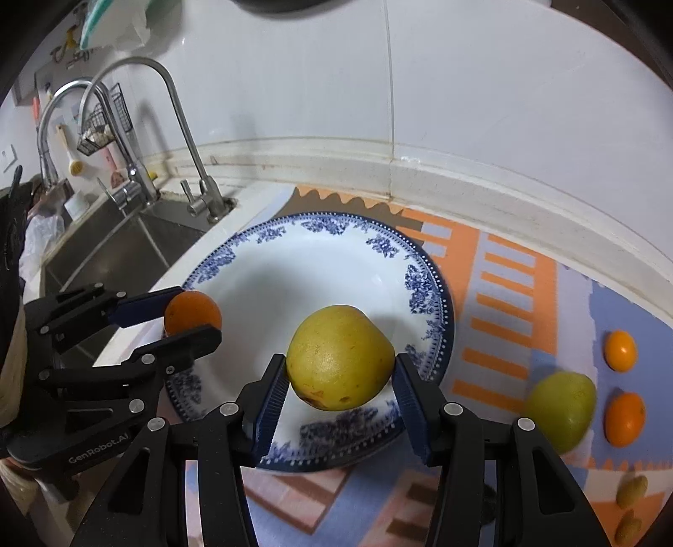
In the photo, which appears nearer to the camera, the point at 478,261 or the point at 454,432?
the point at 454,432

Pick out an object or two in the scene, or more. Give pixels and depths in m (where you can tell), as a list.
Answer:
- yellow pear [339,358]: 0.094 m
- patterned mat [504,295]: 0.177 m
- tabletop [504,269]: 0.191 m
- green fruit [561,410]

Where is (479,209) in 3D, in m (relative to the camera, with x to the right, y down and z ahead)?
(0.142, -0.081, 0.229)

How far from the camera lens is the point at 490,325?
163 millimetres

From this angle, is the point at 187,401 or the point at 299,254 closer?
the point at 187,401

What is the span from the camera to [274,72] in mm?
218

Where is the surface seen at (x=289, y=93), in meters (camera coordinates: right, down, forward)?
(-0.060, -0.230, 0.237)

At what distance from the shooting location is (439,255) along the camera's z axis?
210 mm

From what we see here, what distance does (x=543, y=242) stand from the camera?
0.21 metres

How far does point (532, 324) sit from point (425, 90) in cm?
22.2

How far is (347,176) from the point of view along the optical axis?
0.28 metres

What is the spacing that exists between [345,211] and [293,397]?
186mm

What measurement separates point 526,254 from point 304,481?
25.3cm

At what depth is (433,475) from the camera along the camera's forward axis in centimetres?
10.8

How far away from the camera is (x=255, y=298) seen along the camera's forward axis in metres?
0.20

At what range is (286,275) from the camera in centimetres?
20.8

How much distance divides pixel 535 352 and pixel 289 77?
1.171ft

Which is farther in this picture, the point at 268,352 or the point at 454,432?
the point at 268,352
